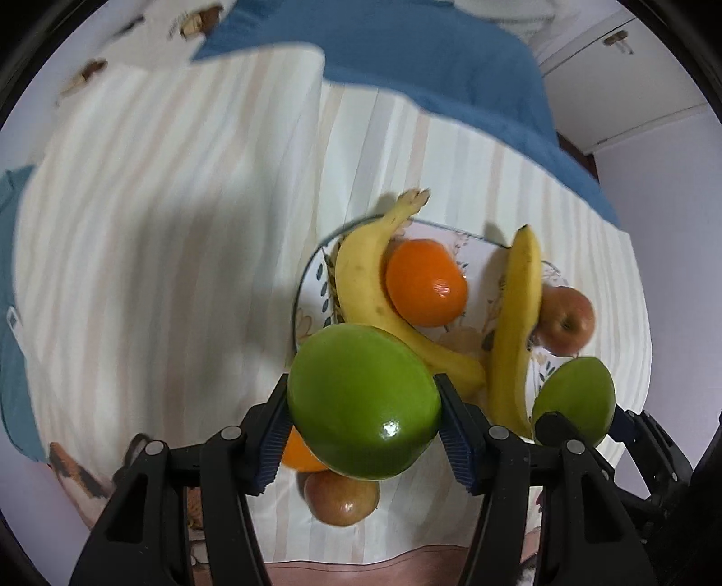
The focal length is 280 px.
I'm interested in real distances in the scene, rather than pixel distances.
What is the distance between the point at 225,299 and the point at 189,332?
0.04 meters

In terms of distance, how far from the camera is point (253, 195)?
16.7 centimetres

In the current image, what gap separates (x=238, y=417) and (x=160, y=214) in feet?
0.52

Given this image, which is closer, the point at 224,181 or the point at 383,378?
the point at 383,378

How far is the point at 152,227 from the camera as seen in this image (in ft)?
0.49

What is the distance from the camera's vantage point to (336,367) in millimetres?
86

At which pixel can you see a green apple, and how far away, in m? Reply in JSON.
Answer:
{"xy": [361, 396], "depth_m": 0.081}

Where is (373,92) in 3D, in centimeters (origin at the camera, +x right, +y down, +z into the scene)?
(0.9, -17.4, 17.6)

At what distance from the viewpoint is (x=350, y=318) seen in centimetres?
18.6

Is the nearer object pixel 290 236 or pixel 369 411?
pixel 369 411

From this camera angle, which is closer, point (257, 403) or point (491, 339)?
point (257, 403)

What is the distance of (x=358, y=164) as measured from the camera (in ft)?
0.64

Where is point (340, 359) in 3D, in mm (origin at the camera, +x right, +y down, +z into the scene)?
(-7, 17, 87)

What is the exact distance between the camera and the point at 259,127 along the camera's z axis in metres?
0.15

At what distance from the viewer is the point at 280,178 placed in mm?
165

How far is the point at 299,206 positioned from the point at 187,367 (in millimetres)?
139

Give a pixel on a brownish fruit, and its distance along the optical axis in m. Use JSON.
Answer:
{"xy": [340, 500], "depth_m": 0.178}

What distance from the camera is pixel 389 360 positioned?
89 millimetres

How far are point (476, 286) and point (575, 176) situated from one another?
25.3cm
